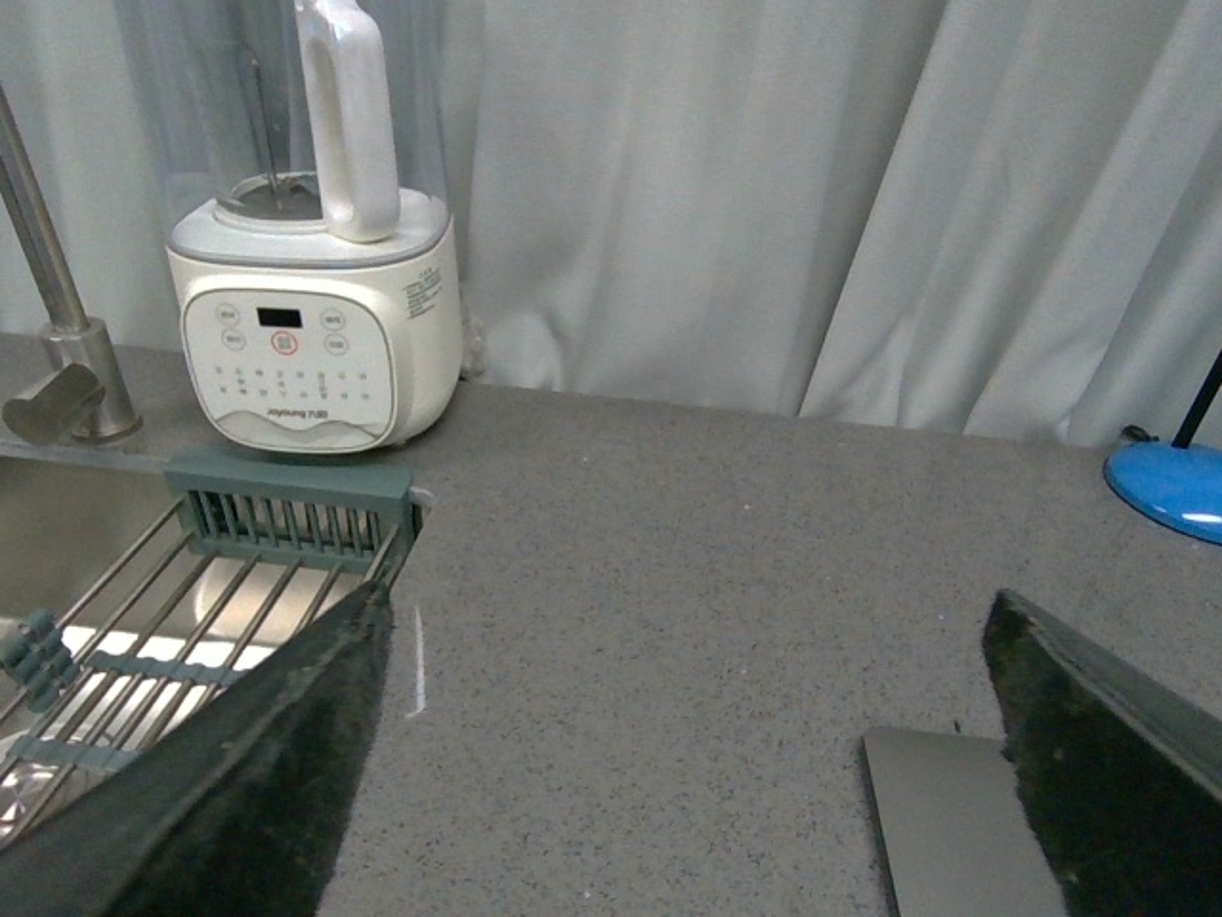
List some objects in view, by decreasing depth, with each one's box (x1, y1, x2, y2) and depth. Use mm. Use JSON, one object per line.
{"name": "white curtain", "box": [0, 0, 1222, 443], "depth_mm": 641}
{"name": "blue round base", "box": [1104, 441, 1222, 544], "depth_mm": 637}
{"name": "gray dish drying rack", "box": [0, 449, 420, 846], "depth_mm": 624}
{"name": "metal faucet", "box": [0, 84, 141, 445], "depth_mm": 584}
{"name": "metal sink", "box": [0, 457, 361, 844], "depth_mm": 554}
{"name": "white blender", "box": [168, 0, 464, 453], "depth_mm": 534}

